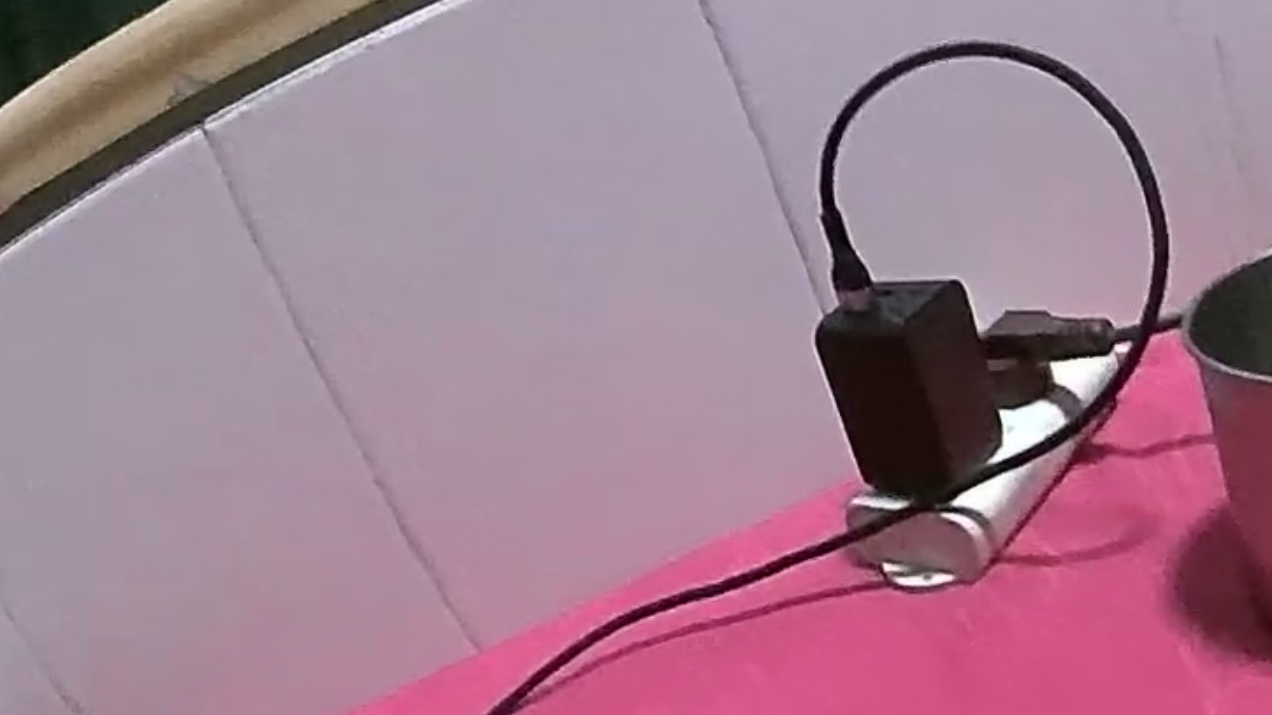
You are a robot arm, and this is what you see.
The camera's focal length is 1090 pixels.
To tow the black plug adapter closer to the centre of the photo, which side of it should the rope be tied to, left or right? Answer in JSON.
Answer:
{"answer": "left"}
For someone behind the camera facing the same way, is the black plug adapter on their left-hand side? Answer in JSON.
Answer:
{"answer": "no"}
